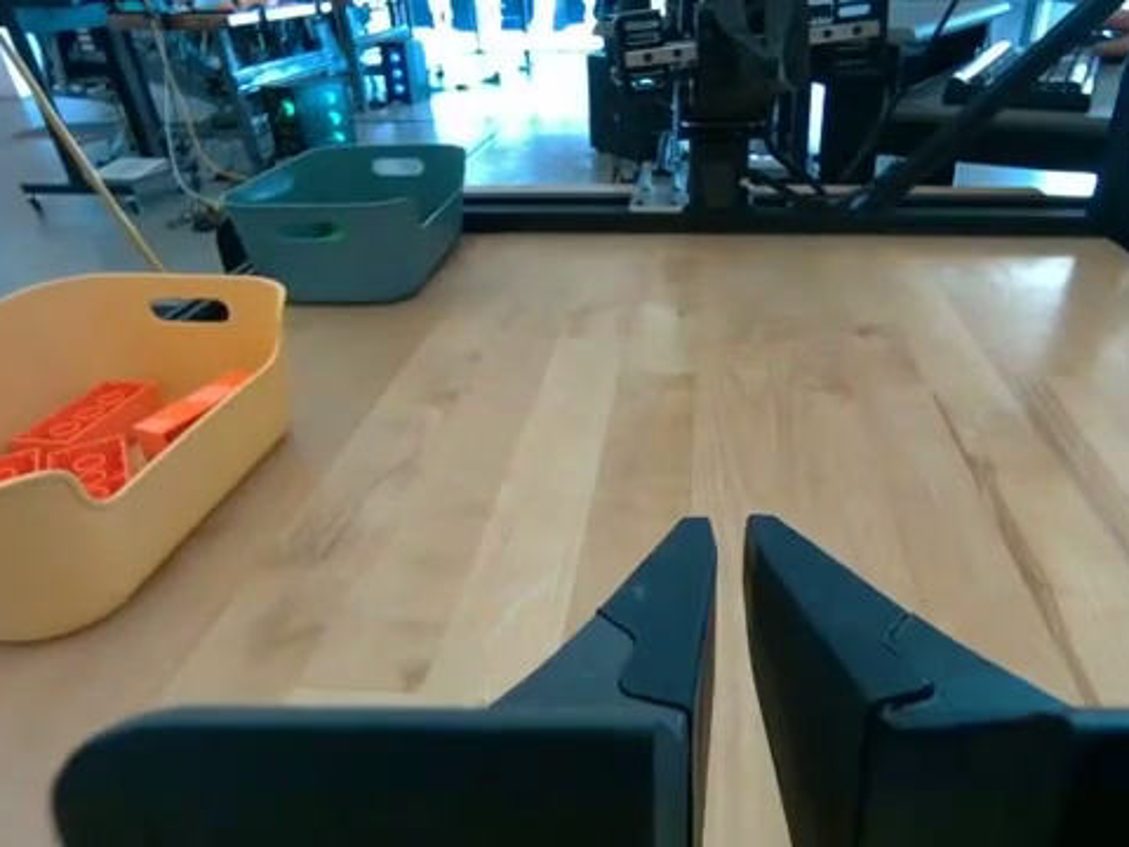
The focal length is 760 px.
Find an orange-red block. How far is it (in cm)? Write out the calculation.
Pixel: (99, 415)
Edges: (44, 451), (152, 385)
Apparent size = sqrt((152 - 44)^2 + (451 - 385)^2) = 127 px
True size ≈ 6.1 cm
Distance = focal length * true size / apparent size = 760 * 6.1 / 127 = 36.5 cm
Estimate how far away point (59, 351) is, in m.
0.41
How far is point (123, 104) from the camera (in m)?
4.26
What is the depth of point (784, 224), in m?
0.71
